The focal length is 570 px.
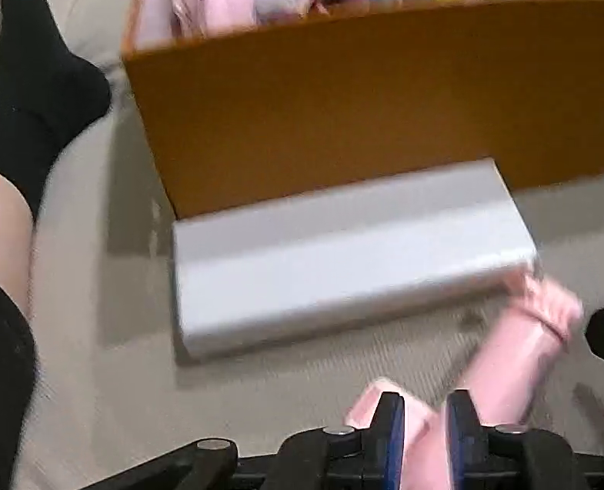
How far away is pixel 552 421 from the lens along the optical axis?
21.4cm

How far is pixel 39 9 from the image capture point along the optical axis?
44.0 cm

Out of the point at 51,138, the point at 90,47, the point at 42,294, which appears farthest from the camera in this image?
the point at 90,47

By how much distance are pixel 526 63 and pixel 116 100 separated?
299 millimetres

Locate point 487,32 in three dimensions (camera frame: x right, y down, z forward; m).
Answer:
(0.067, -0.082, 0.201)

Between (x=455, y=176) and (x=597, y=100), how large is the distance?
0.077m

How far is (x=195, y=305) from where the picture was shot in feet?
0.764

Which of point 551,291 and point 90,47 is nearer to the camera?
point 551,291

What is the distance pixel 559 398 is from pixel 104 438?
0.201 meters

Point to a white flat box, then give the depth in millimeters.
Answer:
(349, 255), 238 millimeters

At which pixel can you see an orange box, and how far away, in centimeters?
[427,101], 22.5 centimeters

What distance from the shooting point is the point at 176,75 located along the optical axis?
0.199 m

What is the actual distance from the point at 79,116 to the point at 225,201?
20.2cm

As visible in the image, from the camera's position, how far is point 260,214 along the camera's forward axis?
0.838ft

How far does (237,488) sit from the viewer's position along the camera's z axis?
0.300 ft

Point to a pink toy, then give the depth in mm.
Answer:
[508,361], 191 mm

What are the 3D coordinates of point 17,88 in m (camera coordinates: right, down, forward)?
(-0.212, -0.112, 0.374)

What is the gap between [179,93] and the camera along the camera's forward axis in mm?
205

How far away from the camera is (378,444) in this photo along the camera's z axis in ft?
0.346

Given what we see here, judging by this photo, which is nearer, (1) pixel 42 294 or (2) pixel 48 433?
(2) pixel 48 433
